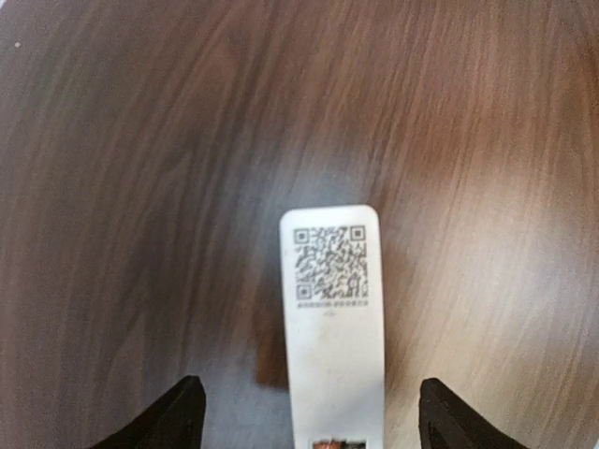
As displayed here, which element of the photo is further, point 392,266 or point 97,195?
point 97,195

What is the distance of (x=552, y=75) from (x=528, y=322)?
13.3 cm

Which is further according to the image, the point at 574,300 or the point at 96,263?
the point at 96,263

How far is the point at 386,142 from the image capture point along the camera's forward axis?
0.130 metres

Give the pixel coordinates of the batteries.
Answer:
(340, 441)

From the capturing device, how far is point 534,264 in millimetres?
118

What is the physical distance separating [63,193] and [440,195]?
8.20 inches

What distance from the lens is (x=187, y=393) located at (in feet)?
0.268

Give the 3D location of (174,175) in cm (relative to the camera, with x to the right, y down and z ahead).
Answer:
(-6.4, -2.8, 14.2)

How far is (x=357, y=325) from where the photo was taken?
0.106 meters

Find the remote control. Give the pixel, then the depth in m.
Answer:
(331, 310), 0.107 m

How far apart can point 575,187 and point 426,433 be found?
0.135m

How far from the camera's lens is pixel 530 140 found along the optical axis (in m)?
0.122

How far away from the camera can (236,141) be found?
13.9cm

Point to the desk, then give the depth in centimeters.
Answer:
(141,187), 14.4 centimeters

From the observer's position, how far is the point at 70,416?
0.143 metres

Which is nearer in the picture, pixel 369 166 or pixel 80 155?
pixel 369 166

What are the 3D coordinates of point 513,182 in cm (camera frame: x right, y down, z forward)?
(9.4, -2.3, 12.2)

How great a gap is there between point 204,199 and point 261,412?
102 millimetres

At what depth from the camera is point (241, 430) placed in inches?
5.09
